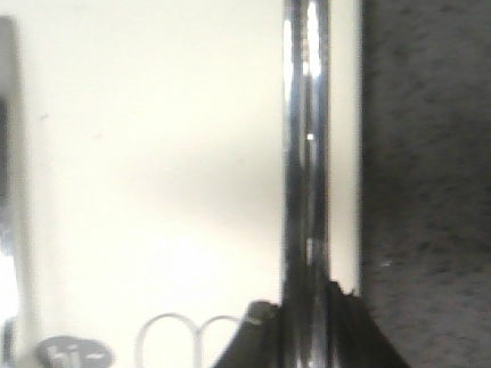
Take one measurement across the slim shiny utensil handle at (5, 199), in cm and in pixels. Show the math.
Physical size ≈ 13.4 cm
Opposite edges: (2, 17), (8, 363)
Size in the image = √((8 − 2)² + (363 − 17)²) = 346 px
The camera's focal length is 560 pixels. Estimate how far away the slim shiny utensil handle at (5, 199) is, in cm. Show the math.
Distance from the camera = focal length × physical size / size in the image = 560 × 13.4 / 346 = 21.7 cm
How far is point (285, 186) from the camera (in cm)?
12.1
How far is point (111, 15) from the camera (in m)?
0.213
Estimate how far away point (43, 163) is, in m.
0.220
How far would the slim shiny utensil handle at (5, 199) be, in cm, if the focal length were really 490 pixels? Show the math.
Distance from the camera = focal length × physical size / size in the image = 490 × 13.4 / 346 = 19.0 cm
